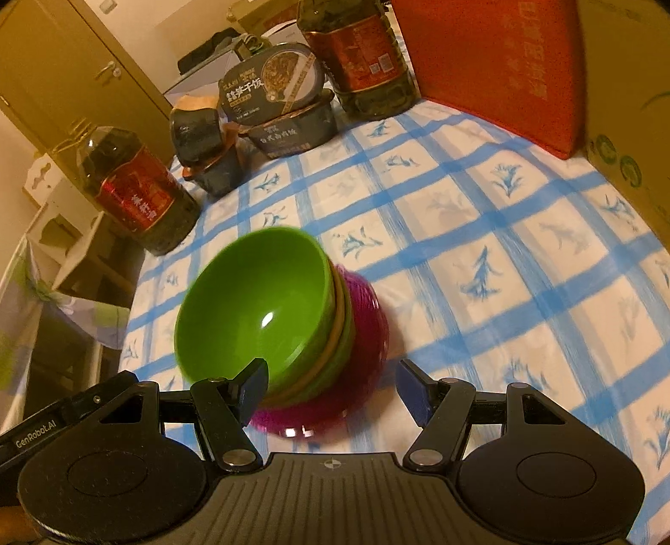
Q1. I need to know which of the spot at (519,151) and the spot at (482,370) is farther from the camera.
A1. spot at (519,151)

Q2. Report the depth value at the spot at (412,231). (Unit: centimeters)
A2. 37.8

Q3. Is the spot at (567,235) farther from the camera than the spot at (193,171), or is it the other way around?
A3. spot at (193,171)

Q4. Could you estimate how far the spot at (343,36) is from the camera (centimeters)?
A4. 42.6

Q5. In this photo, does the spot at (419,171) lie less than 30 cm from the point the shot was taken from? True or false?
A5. False

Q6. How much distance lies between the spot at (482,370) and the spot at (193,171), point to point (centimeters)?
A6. 59.1

